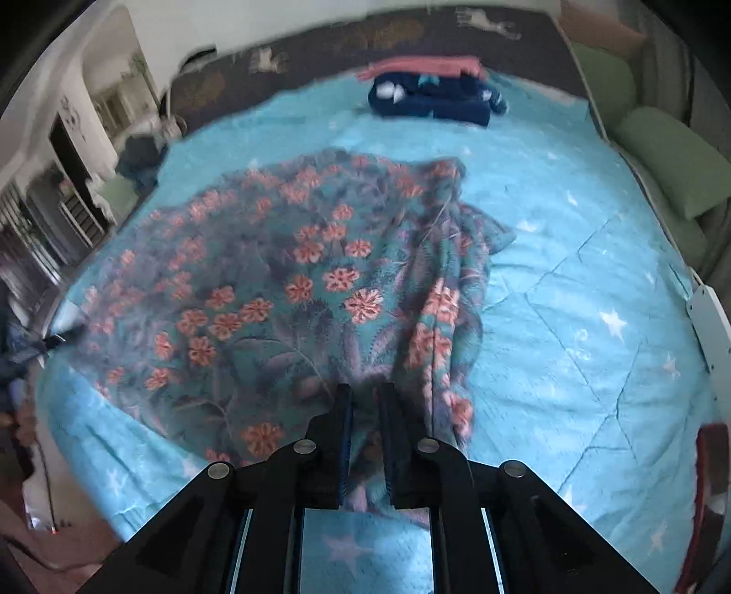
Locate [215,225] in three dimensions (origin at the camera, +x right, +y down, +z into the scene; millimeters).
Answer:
(-173, -110, 274)

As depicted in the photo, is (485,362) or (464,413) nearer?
(464,413)

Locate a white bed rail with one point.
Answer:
(707, 329)

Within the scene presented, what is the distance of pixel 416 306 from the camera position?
0.497 feet

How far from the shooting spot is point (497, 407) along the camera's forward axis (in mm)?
132

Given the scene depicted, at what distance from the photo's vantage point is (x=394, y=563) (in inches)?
3.64

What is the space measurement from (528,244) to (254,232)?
0.799 feet

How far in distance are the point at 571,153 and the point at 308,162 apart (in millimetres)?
499

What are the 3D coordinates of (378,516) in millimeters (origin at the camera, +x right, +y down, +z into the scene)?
(5, 87, 105)

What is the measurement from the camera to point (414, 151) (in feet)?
0.975

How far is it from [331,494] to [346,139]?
1.425 feet

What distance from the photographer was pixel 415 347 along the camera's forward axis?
0.132 meters

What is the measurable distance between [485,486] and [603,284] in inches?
9.31

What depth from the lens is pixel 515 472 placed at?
6.3 cm

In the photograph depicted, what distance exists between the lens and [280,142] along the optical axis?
0.435m

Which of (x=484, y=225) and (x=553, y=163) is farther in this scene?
(x=553, y=163)

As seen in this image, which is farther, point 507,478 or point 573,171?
point 573,171

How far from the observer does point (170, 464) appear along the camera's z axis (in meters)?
0.131
